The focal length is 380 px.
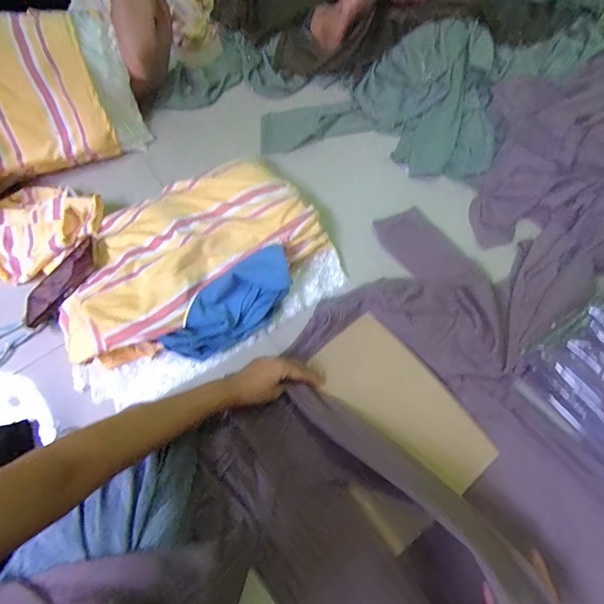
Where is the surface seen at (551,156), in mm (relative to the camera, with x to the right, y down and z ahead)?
(434, -253, 668)

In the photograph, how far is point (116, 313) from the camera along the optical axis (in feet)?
1.742

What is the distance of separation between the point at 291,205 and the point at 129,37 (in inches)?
19.08

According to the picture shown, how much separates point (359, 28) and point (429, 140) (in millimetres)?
269

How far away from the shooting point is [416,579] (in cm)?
47.4

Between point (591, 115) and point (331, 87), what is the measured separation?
485mm

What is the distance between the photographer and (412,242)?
667 millimetres

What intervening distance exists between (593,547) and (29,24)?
1.198 m

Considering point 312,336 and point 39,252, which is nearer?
point 312,336

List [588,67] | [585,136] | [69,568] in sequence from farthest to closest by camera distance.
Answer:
[588,67], [585,136], [69,568]

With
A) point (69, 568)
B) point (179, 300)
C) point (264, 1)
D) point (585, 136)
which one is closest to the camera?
point (69, 568)

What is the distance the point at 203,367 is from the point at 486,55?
0.814 metres

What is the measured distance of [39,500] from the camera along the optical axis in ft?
1.004

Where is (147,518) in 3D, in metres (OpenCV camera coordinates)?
(-0.169, 0.237, 0.419)

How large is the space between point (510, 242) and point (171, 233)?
22.49 inches

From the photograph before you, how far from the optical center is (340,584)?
48.7cm

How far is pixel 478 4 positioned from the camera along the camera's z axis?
0.823 m

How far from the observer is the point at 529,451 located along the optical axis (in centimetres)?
53.3

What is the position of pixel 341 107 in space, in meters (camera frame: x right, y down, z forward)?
(0.083, -0.410, 0.808)

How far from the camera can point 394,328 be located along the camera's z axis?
23.52 inches

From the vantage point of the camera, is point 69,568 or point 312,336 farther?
point 312,336

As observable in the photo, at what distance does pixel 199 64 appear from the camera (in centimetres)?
88.9

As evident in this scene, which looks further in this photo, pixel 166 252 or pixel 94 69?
pixel 94 69
